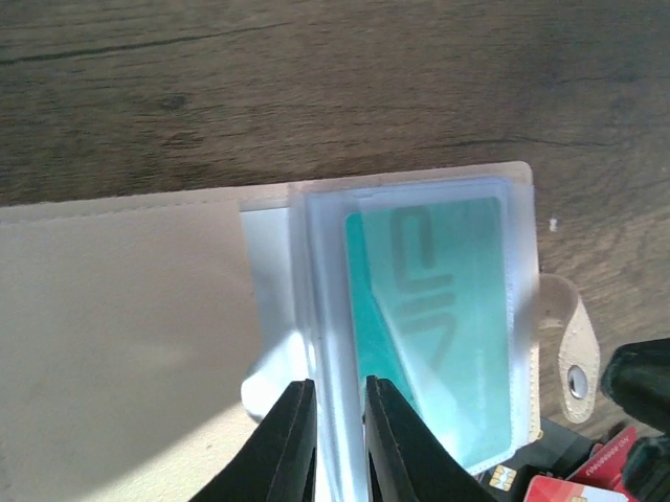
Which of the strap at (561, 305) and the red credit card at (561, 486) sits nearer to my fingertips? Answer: strap
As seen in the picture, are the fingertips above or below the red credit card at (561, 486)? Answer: above
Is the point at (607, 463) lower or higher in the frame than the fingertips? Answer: lower
